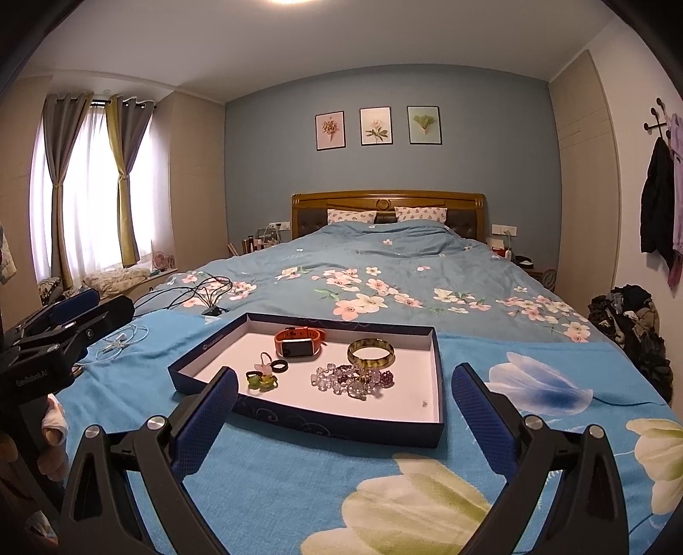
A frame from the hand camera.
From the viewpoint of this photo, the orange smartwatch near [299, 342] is thirty-three centimetres away.
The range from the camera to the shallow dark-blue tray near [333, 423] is twenty centimetres.
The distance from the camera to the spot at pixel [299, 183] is two hundred forty-four centimetres.
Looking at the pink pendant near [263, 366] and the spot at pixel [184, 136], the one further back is the spot at pixel [184, 136].
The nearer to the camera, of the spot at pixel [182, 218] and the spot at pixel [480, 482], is the spot at pixel [480, 482].
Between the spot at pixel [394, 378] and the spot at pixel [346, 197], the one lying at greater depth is the spot at pixel [346, 197].
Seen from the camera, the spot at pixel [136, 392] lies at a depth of twenty-four centimetres.
